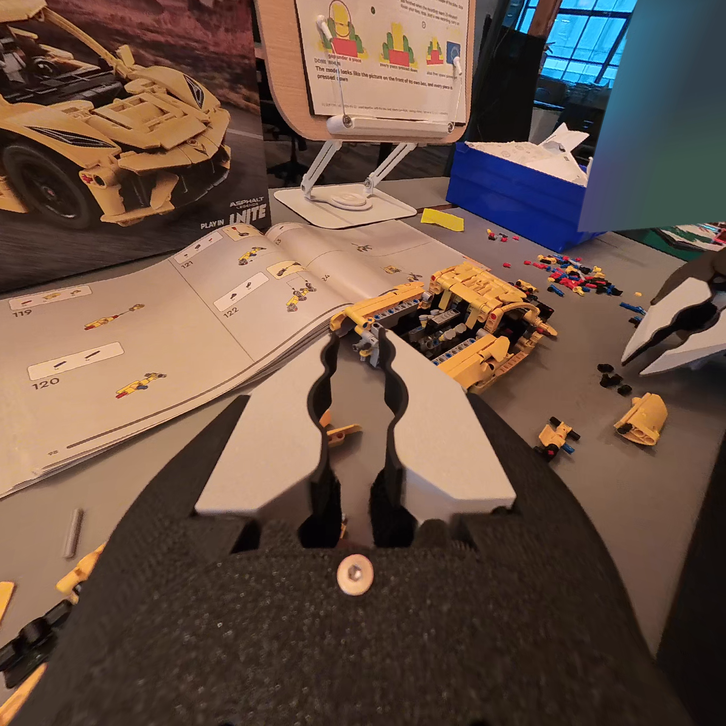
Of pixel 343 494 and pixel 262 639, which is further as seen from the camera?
pixel 343 494

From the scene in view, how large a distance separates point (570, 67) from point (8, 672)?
723.9 centimetres

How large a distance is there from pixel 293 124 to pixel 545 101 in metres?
6.29

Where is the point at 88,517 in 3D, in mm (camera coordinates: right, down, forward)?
(-146, 82, 162)

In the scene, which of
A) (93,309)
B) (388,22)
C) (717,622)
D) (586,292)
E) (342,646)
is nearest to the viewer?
(342,646)

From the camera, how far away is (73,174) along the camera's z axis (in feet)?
0.85

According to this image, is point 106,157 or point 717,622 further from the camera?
point 106,157

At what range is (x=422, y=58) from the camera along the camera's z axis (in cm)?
41.3

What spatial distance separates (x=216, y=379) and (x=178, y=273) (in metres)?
0.15

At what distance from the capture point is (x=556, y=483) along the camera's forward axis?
69 millimetres

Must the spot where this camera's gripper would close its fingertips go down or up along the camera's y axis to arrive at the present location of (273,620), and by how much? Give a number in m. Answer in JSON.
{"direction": "down", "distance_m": 0.052}

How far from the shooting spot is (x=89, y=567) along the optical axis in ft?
0.47

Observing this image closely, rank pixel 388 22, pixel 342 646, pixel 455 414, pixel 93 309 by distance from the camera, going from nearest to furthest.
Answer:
1. pixel 342 646
2. pixel 455 414
3. pixel 93 309
4. pixel 388 22

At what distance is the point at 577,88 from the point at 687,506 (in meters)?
6.76

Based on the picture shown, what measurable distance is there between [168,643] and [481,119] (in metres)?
1.57

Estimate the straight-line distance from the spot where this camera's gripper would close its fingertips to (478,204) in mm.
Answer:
593

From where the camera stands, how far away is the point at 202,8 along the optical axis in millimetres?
269

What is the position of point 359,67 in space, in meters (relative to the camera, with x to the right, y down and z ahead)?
(-0.004, -0.354, 0.365)

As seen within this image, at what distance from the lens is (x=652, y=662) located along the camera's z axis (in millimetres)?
44

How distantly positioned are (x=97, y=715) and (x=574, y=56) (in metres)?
7.24

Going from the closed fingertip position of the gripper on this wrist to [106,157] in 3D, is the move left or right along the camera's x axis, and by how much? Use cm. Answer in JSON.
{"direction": "left", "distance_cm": 22.7}

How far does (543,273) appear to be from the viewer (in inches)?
18.23

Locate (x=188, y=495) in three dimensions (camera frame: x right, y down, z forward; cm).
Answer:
(-3.8, 2.9, 6.6)

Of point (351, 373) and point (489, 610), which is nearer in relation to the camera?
point (489, 610)

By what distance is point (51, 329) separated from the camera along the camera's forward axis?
24.3 centimetres

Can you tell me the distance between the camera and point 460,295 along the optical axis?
0.25 metres

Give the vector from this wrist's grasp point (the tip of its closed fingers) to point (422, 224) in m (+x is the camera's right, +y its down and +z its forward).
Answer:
(0.105, -0.232, 0.387)
